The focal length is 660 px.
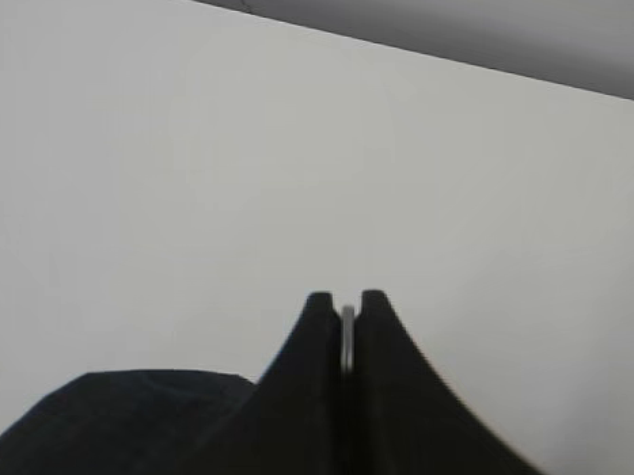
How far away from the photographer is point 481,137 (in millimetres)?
371

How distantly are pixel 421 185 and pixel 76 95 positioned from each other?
0.249 metres

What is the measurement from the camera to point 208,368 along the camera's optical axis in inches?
13.61

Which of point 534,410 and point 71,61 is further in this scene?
point 71,61

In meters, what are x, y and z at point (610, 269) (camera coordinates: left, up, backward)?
(-0.142, -0.015, -0.320)

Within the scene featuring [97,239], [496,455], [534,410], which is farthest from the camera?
[97,239]

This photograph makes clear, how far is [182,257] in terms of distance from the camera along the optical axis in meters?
0.380

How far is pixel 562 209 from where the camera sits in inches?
13.36

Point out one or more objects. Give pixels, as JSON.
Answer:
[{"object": "thin metal ring", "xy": [348, 338]}]

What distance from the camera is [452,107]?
38.4cm

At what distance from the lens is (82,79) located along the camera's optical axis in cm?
46.6

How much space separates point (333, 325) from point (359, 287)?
24.5 cm

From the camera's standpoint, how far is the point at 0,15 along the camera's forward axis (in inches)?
20.45

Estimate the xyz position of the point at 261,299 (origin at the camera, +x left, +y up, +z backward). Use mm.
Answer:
(29, -32, -356)

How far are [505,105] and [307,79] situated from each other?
0.125 meters

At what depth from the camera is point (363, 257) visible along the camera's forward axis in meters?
0.353

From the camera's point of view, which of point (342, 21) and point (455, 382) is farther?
point (342, 21)

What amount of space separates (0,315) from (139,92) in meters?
0.162
